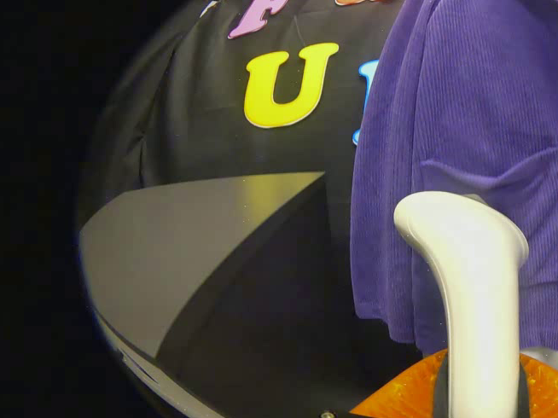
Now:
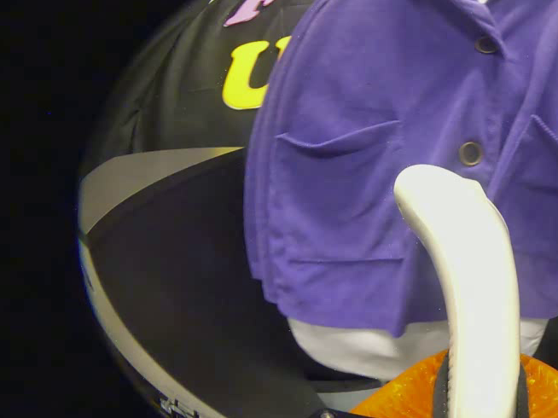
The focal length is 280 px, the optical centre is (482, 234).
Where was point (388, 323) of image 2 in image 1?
[551, 340]
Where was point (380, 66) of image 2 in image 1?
[529, 87]
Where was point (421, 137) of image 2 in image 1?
out of view
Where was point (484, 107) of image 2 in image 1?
out of view
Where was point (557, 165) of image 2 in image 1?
out of view
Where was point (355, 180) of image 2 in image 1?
[519, 207]
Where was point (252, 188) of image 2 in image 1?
[369, 219]
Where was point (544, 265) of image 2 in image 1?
out of view
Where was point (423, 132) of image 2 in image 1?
out of view
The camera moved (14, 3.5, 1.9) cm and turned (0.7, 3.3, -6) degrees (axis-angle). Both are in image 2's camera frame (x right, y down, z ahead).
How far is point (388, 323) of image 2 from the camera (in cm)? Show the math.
In image 1: (551, 340)
Lens distortion: too large to triangulate
Depth by eye ≈ 27.2 cm
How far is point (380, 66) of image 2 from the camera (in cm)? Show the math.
In image 1: (529, 87)
Lens distortion: too large to triangulate
Depth by eye ≈ 20.3 cm
